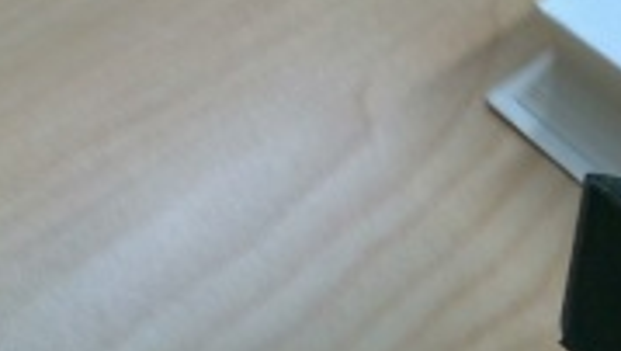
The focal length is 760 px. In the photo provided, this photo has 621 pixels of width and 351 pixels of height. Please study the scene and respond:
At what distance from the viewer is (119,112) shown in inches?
7.22

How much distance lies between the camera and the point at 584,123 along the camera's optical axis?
0.187 meters

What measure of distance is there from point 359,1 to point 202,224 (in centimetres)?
8.4

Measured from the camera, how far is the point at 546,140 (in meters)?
0.195

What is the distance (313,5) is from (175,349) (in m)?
0.106

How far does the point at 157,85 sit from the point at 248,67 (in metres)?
0.024

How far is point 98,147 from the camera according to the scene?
0.581ft

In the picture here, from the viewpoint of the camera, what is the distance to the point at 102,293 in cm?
15.8

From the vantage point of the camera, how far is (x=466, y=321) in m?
0.167

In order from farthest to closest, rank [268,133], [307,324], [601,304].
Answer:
[268,133] > [307,324] > [601,304]

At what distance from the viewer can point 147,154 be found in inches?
7.01

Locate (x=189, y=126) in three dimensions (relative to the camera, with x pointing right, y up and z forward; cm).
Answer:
(-3.0, 1.2, 18.4)

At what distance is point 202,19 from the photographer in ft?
0.670

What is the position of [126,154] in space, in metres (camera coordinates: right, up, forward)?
(-0.044, 0.005, 0.177)

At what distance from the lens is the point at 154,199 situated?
0.172 metres

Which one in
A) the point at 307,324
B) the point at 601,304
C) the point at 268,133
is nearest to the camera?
the point at 601,304

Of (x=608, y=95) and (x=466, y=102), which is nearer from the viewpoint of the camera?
(x=608, y=95)

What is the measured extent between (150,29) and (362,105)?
0.197 ft

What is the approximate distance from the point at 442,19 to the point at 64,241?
0.120 meters

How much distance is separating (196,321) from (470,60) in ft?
0.341

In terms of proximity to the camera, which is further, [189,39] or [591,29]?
[189,39]

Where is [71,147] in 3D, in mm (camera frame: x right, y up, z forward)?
(-58, 7, 176)

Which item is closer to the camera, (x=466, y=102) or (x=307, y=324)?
(x=307, y=324)
